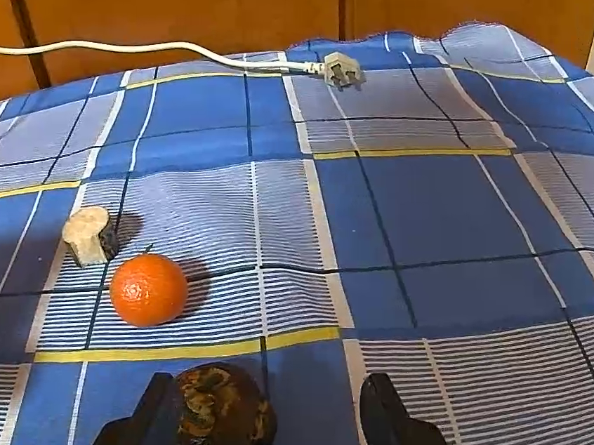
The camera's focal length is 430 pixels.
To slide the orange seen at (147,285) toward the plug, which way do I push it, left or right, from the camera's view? Right.
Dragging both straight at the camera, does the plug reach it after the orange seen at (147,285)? Yes.
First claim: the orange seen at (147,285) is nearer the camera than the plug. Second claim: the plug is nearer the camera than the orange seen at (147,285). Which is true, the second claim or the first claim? The first claim.
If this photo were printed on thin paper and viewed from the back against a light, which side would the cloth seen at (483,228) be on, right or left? Left.
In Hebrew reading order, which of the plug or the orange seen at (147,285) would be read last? The orange.
